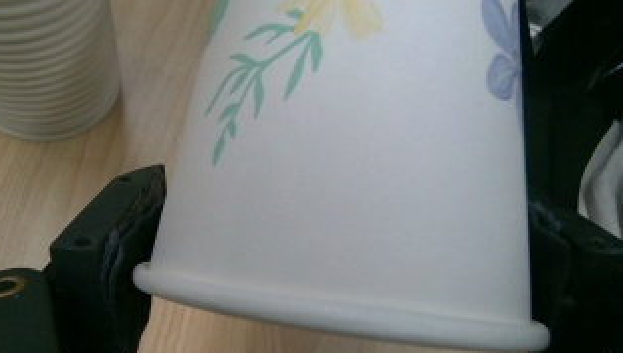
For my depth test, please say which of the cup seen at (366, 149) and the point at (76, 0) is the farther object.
the point at (76, 0)
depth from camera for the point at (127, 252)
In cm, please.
7.5 centimeters
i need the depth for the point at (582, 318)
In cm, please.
7.8 centimeters
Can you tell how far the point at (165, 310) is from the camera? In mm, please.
184 millimeters
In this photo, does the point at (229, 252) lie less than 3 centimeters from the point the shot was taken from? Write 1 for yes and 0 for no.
0
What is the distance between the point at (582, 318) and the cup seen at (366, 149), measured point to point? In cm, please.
5.0 centimeters
